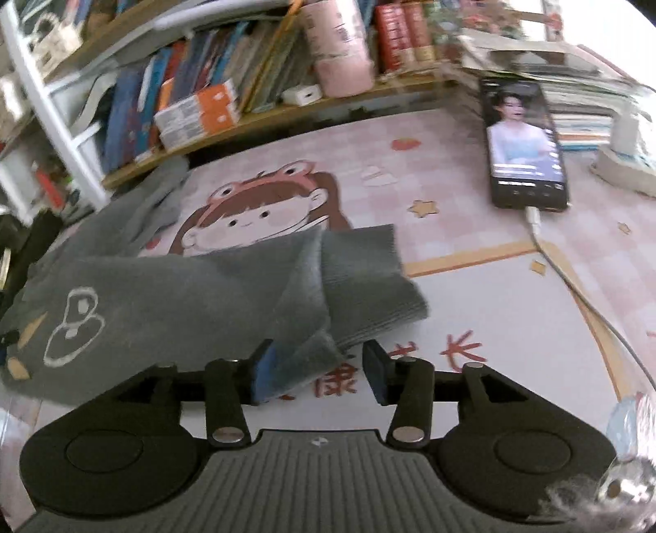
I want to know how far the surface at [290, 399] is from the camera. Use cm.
16.5
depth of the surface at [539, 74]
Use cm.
21.5
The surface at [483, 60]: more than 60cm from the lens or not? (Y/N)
N
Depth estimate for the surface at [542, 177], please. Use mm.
195
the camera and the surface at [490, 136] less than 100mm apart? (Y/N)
N
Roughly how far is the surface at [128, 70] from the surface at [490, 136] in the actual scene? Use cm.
63.9
